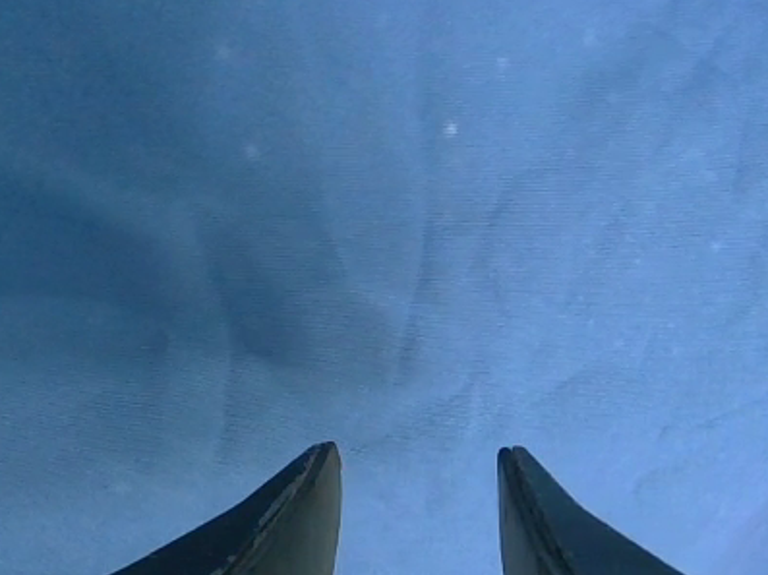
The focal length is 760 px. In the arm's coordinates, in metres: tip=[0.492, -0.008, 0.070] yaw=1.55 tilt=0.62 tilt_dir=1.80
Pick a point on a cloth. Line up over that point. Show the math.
Cloth: at (668, 196)
Where the gripper would land: (336, 356)
Gap right in the picture ≈ 0.082 m
Gap up in the picture ≈ 0.023 m
Picture right, in the arm's axes = (cos(yaw), sin(yaw)) = (cos(1.55), sin(1.55)) = (0.021, 1.000)
Picture up, in the arm's axes = (-sin(yaw), cos(yaw)) = (-1.000, 0.021)
Move = gap right × picture right + gap up × picture up = 0.082 × (0.021, 1.000) + 0.023 × (-1.000, 0.021) = (-0.021, 0.082) m
Target = tip + move = (0.492, -0.008) + (-0.021, 0.082) = (0.471, 0.074) m
Distance to move = √((-0.021)² + 0.082²) = 0.085 m
Already lined up (within 0.02 m)? 0.085 ≥ 0.02, so no
